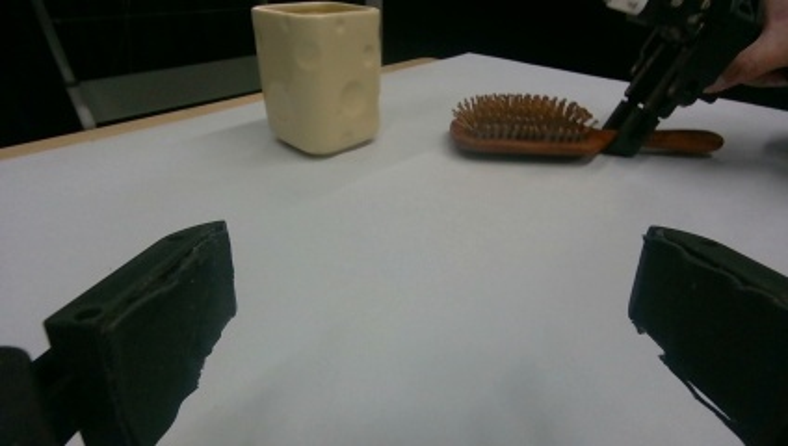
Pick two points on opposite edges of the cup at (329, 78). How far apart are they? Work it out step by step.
Real size ≈ 10.0 cm
Opposite edges: (261, 78), (380, 78)
Size in the image = 380 − 261 = 119 px
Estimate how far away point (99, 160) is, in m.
0.340
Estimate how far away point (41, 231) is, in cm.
25.3
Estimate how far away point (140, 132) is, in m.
0.396
